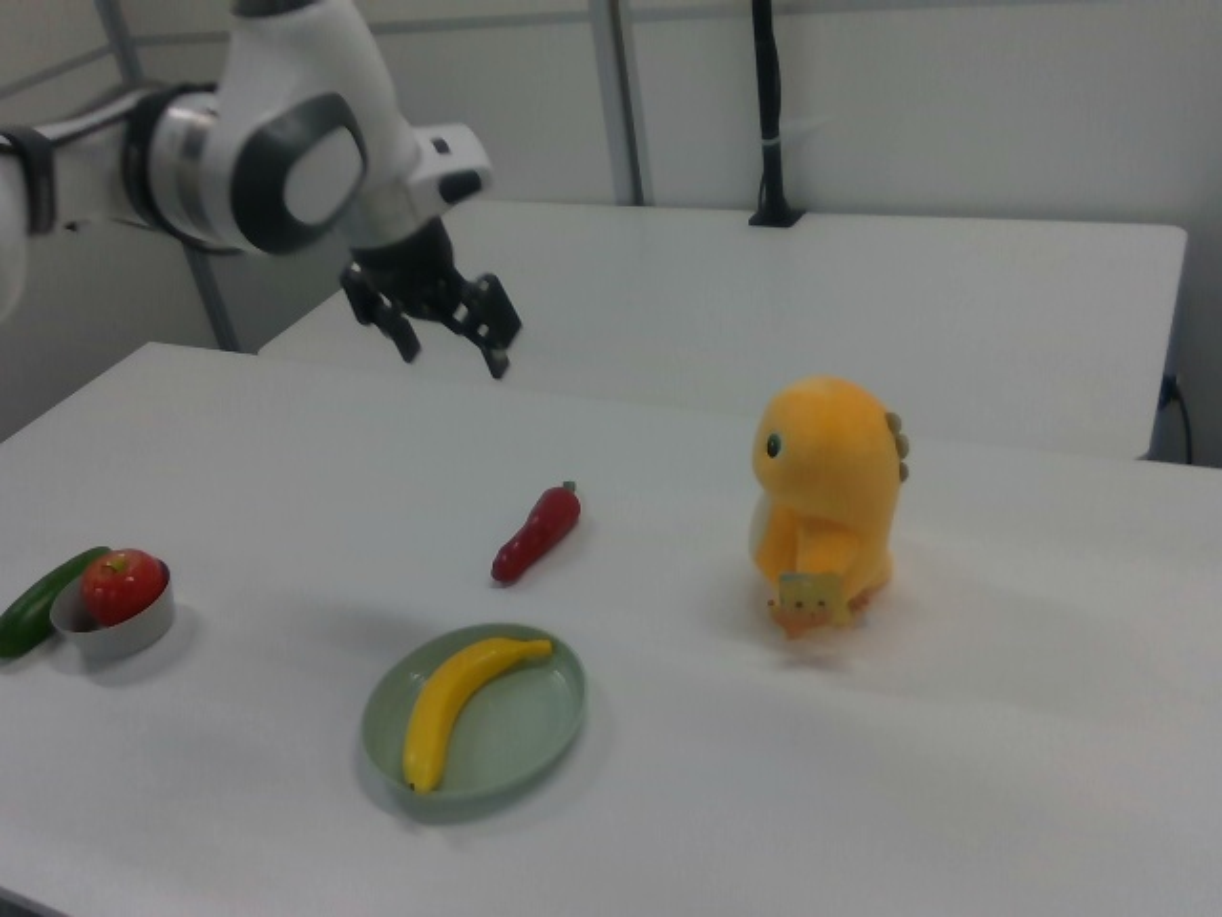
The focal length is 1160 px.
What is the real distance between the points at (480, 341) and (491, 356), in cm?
2.3
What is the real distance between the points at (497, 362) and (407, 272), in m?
0.123
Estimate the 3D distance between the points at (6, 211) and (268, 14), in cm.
23.8
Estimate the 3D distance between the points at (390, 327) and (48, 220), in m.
0.315
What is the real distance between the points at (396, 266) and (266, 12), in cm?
20.7
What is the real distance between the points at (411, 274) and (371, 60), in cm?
16.8
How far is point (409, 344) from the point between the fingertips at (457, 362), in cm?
4.6
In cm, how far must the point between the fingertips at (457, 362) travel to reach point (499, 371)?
5.0
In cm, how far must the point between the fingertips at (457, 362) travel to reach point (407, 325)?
5.4
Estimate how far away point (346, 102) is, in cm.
76.9
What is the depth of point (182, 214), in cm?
75.3
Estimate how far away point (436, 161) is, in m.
0.850
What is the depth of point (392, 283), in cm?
89.5
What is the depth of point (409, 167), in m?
0.834
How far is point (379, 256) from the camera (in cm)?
87.4
